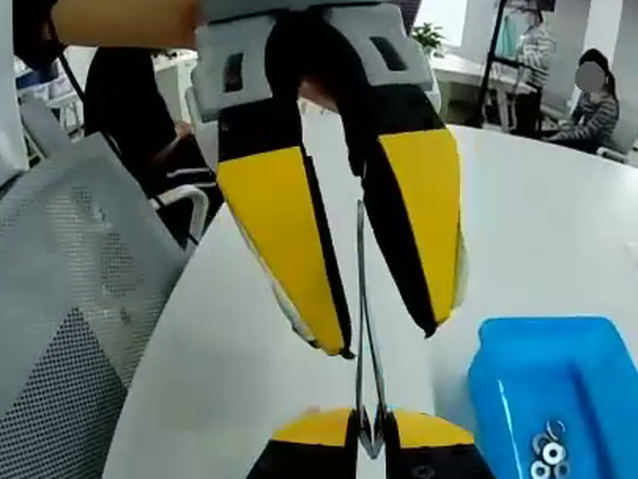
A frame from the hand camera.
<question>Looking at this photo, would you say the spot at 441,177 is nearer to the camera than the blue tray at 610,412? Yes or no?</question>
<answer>yes</answer>
